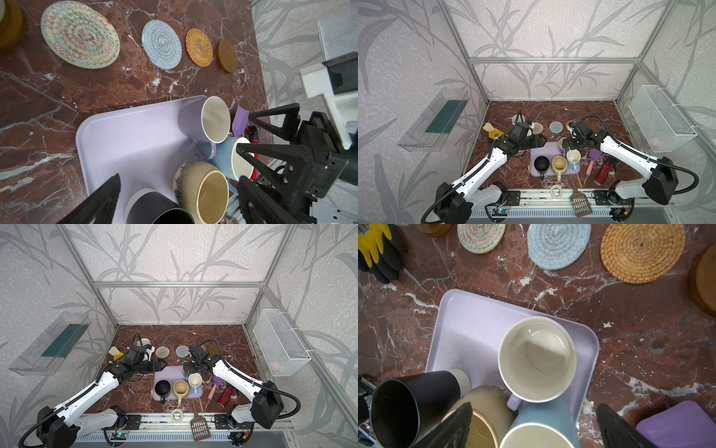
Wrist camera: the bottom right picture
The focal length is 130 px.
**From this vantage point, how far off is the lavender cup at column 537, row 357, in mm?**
Roughly 223 millimeters.

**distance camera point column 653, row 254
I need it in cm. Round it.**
That's 18 centimeters.

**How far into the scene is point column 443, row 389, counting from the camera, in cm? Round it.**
It's about 19 centimeters away.

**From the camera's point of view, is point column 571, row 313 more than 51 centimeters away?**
No

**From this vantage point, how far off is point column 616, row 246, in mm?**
I'd say 193 millimeters.

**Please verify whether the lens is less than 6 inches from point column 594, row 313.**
No

